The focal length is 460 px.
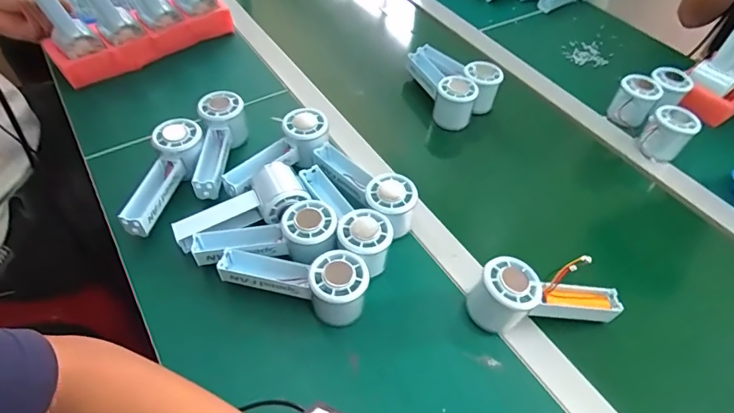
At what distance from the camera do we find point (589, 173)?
1277mm

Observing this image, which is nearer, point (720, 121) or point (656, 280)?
point (720, 121)

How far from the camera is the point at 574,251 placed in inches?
55.57

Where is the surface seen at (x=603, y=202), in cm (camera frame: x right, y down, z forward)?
(67.1, -1.2, 129.6)

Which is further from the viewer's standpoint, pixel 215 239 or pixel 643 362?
pixel 643 362

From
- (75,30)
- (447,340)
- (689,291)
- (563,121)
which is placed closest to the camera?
(447,340)

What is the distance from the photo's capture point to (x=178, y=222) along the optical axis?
513 mm

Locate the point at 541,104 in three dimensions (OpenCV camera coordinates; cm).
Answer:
(45.3, -26.5, 118.7)

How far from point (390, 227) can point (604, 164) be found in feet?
3.251

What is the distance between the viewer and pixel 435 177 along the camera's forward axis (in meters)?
1.379

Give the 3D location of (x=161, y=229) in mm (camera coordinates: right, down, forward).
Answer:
(-233, 26, 520)

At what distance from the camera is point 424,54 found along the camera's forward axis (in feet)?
2.442

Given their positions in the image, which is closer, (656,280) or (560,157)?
(656,280)

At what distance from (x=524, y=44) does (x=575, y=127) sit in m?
0.414

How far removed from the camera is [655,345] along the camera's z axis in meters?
1.116

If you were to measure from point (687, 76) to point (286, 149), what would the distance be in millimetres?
613

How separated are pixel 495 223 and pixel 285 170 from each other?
1061 millimetres

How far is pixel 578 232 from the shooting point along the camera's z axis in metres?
1.378

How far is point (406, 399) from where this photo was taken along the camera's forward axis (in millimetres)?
425

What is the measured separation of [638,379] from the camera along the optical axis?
3.683ft

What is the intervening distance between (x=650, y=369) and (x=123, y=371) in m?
1.193

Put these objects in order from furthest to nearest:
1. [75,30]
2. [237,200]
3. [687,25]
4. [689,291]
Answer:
[689,291] → [687,25] → [75,30] → [237,200]

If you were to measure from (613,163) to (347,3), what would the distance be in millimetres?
1875
